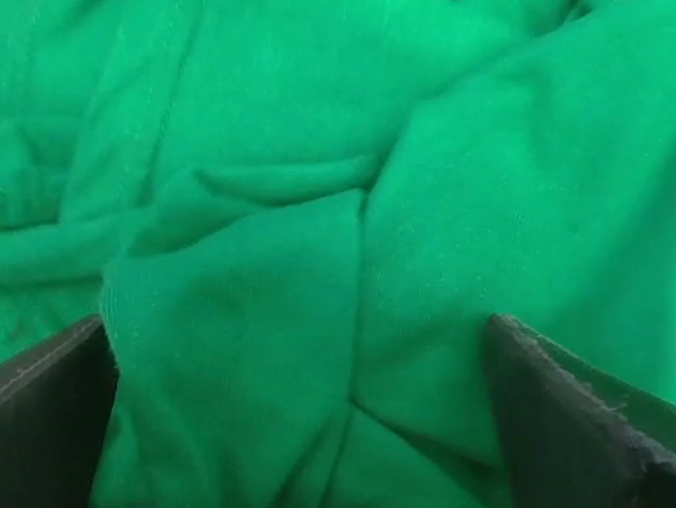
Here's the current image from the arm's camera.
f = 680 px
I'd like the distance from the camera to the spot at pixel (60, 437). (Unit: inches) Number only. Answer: 4.6
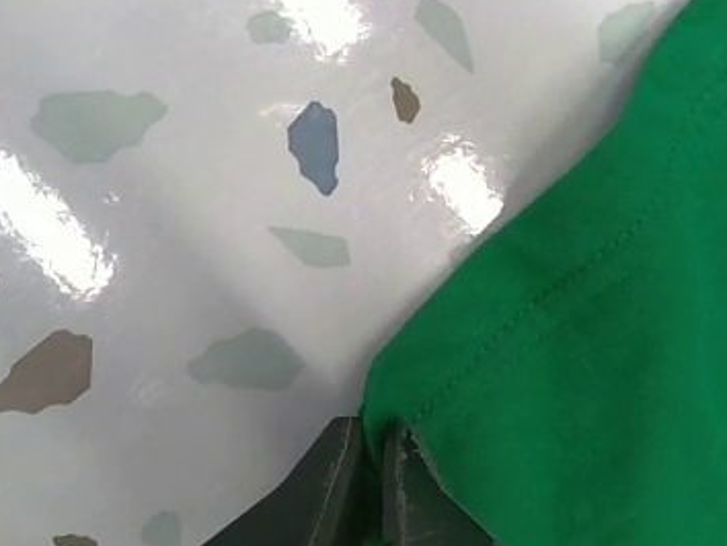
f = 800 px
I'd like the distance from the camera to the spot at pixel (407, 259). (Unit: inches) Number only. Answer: 5.8
